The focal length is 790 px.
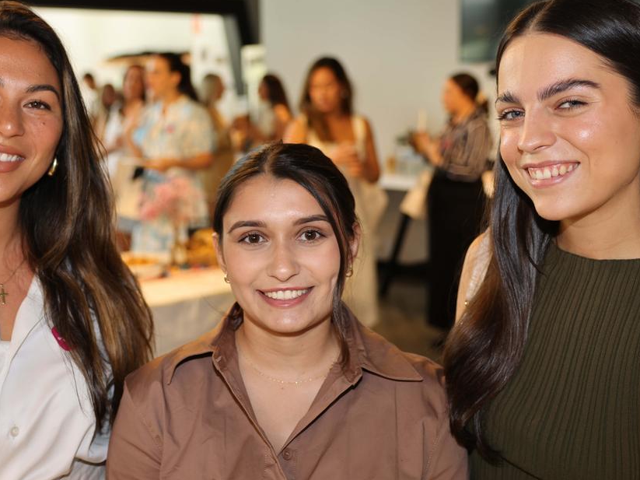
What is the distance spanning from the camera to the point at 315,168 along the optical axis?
1.68m

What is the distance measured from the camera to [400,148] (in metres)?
7.15

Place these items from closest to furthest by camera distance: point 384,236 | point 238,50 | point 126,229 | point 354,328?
point 354,328, point 126,229, point 384,236, point 238,50

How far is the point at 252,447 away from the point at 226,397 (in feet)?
0.40

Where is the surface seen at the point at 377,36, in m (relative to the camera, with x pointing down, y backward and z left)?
(-1.86, -7.25, -0.52)

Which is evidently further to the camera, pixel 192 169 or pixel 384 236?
pixel 384 236

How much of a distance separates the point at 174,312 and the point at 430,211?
2.68m

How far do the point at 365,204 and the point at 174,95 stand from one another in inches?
54.5

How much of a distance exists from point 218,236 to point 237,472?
1.66 feet

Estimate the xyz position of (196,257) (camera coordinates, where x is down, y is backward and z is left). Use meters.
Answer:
(0.08, -3.73, 0.59)

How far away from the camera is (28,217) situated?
189 centimetres

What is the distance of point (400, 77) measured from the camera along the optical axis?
7.12 metres

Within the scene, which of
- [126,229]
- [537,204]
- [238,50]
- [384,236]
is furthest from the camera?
[238,50]

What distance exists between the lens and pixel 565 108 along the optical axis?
143cm

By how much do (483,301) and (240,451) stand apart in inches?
23.9

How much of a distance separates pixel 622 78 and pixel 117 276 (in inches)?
47.6

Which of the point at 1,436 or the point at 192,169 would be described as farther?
the point at 192,169

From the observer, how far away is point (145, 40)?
32.4 ft

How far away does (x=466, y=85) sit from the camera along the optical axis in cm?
553

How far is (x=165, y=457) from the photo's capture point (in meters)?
1.59

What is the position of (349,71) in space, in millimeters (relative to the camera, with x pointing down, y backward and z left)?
(-1593, -7523, -279)

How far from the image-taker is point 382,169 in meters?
7.41

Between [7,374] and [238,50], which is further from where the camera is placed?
[238,50]
